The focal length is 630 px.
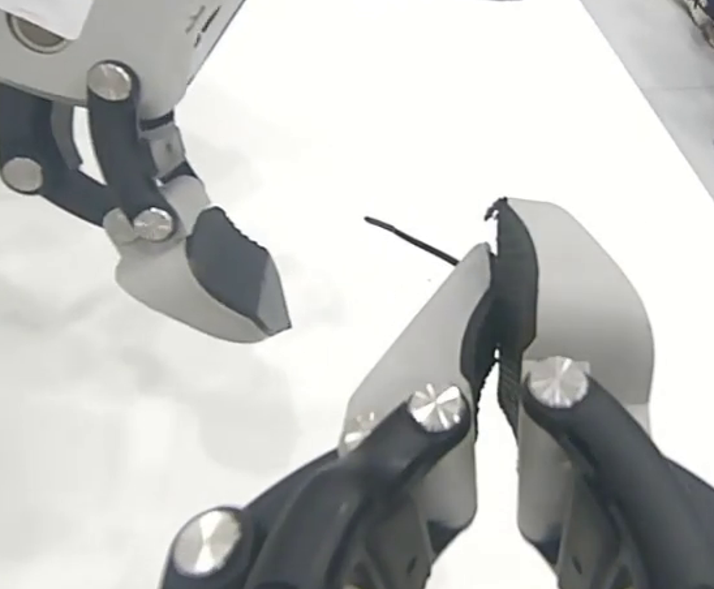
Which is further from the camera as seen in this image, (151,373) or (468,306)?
(151,373)

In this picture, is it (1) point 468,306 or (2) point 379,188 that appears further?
(2) point 379,188

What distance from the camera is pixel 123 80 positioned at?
0.480ft

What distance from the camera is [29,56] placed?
0.483 ft

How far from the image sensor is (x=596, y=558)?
0.073 m

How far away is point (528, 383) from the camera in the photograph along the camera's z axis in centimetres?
8.2

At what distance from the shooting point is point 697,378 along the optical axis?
36.2 cm

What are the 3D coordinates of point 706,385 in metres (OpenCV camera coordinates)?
(0.245, 0.064, 0.362)

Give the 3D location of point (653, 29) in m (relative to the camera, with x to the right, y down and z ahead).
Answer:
(1.026, -0.907, 1.762)

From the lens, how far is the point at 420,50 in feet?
1.469

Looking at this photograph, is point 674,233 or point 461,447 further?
point 674,233

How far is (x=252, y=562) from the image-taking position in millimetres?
75

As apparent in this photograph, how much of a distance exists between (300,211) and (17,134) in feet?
0.659

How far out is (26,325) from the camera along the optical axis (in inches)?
11.68

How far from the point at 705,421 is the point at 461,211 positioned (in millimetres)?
212

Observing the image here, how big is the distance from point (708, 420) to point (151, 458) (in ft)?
1.050

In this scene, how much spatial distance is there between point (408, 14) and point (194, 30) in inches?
14.28

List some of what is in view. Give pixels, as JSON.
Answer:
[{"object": "zip tie", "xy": [412, 239]}]
